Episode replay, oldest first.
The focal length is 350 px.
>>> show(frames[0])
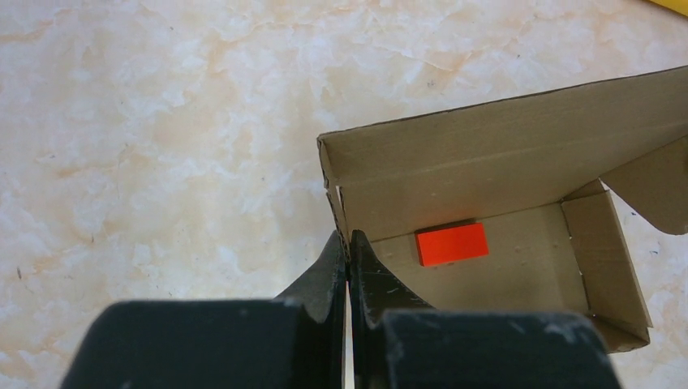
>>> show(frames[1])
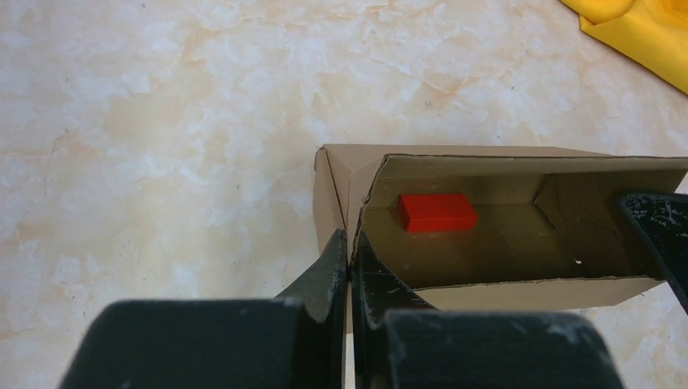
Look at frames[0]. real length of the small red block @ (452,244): 0.05 m
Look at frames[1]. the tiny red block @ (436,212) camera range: 0.24 m
